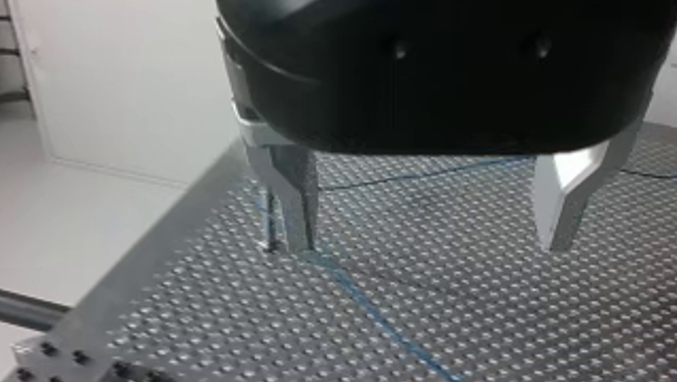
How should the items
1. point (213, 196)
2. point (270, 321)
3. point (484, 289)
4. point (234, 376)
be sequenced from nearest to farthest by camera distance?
point (234, 376) → point (270, 321) → point (484, 289) → point (213, 196)

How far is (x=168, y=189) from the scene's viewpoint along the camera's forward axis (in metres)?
1.96

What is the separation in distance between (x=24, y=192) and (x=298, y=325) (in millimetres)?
1593

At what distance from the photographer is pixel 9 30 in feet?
6.94

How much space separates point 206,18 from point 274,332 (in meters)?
1.21

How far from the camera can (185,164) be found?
1.91m

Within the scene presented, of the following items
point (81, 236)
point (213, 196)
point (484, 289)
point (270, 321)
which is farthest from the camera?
point (81, 236)

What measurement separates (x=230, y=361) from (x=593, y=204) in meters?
0.48

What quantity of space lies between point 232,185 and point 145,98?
3.734ft

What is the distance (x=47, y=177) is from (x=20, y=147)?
0.22 metres

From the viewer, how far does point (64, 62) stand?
184.9 centimetres

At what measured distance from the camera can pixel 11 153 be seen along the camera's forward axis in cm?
209.8

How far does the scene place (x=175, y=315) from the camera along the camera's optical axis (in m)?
0.61

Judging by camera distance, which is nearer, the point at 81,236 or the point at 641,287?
the point at 641,287

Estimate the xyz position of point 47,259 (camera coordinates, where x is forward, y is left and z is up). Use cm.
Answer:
(168.1, 73.0, -17.5)

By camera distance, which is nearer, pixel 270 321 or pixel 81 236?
pixel 270 321

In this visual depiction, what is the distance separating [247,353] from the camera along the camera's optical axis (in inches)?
22.49

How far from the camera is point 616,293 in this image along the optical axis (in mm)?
651

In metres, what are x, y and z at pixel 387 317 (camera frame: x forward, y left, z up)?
(0.613, -0.047, -0.121)

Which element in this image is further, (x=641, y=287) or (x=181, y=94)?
(x=181, y=94)

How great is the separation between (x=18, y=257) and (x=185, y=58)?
65.9 cm

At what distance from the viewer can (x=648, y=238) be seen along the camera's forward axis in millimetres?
730

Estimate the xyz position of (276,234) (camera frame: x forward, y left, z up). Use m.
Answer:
(0.714, 0.067, -0.048)
